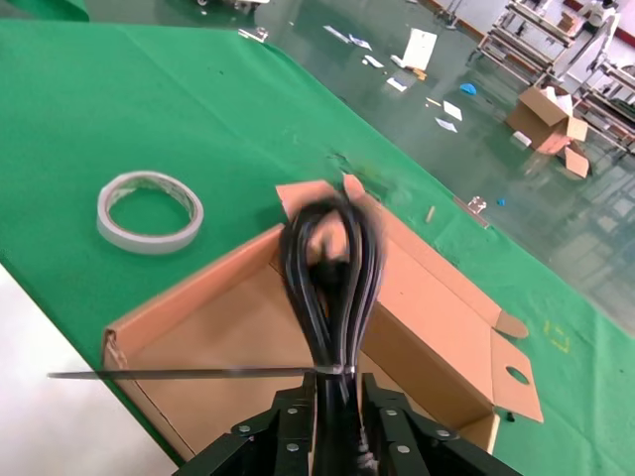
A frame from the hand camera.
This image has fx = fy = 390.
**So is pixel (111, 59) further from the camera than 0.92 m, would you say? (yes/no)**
no

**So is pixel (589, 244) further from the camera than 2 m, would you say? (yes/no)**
yes

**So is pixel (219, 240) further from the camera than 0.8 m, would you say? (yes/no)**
no

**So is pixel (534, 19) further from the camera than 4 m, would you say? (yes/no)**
yes

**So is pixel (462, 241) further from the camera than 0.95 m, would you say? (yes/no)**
no

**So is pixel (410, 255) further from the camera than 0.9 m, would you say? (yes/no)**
no

